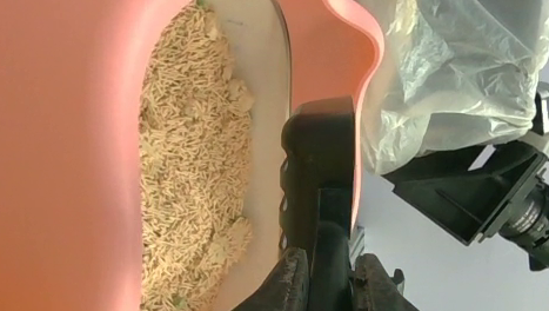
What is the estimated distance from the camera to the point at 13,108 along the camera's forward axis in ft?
0.54

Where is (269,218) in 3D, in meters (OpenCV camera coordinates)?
(-0.003, 0.052, 0.420)

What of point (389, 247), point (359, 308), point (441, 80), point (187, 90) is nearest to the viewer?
point (359, 308)

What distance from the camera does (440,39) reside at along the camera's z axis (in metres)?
0.34

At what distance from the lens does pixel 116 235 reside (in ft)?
0.52

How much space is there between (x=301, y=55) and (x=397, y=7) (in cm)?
8.7

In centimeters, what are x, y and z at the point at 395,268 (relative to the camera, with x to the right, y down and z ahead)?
(25.2, 23.3, 102.1)

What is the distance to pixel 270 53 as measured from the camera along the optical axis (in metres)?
0.40

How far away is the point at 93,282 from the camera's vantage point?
0.16 meters

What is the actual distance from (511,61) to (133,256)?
0.29 meters

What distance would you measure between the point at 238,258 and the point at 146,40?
0.950 ft

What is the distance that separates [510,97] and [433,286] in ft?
2.41

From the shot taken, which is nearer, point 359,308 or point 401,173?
point 359,308

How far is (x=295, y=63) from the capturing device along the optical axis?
396 millimetres

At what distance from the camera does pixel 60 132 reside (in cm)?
16.1

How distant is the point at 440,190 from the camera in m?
0.43

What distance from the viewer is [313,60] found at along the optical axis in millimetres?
382

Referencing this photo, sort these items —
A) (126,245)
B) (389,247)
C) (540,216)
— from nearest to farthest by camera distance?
(126,245)
(540,216)
(389,247)

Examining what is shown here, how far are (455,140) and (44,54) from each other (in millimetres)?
310

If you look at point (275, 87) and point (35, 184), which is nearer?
point (35, 184)

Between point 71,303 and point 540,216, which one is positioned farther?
point 540,216

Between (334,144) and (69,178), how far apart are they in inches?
3.29

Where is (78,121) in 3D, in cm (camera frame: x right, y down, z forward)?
(-5.8, -1.0, 16.0)
